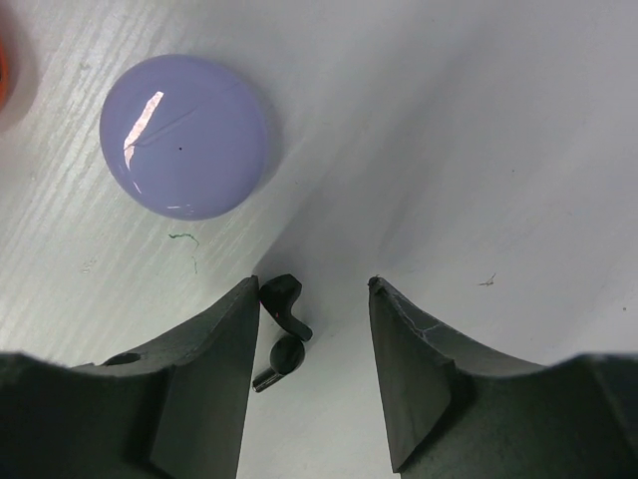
A gripper closing on the lilac case needs an opening of about 4.8 cm.
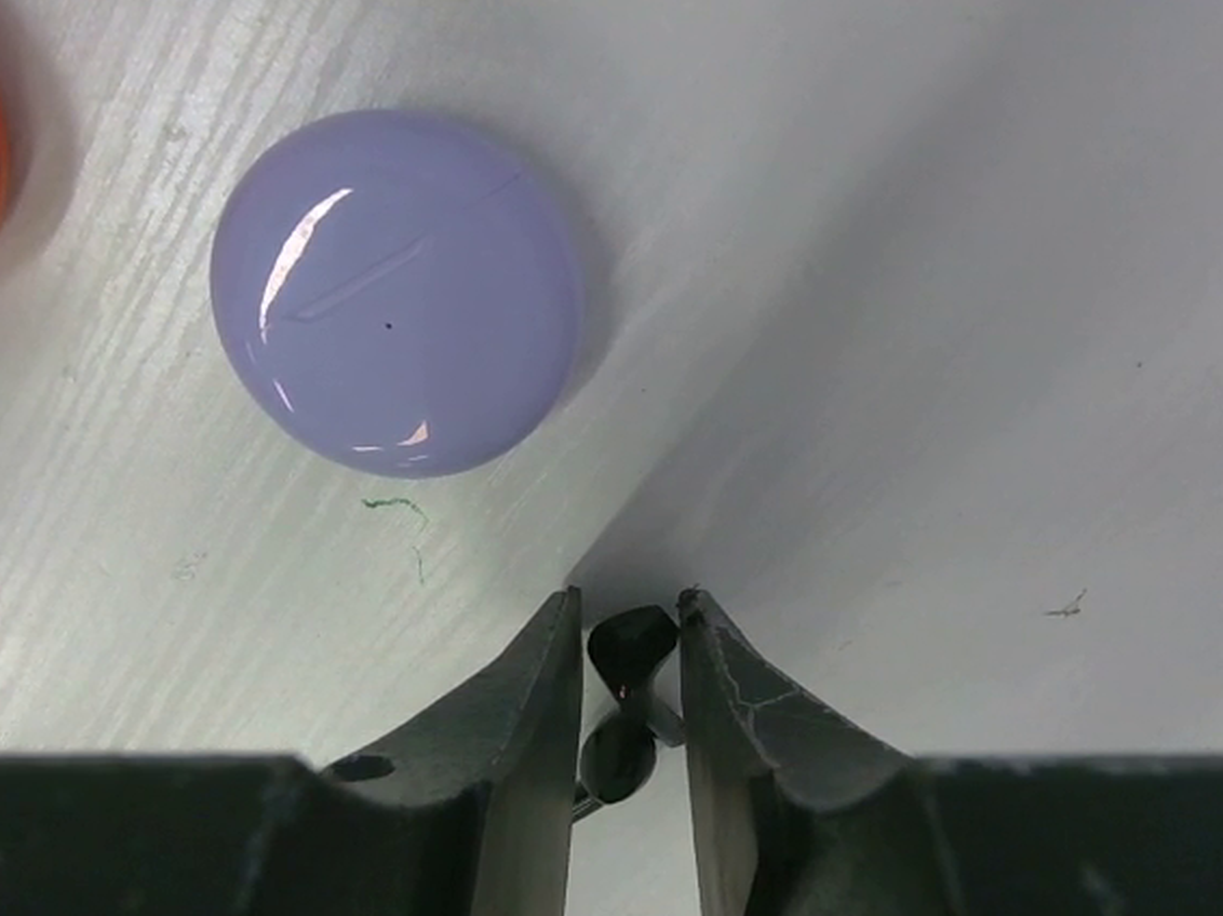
A gripper closing on the lilac round plastic disc needs an opening of about 4.8 cm.
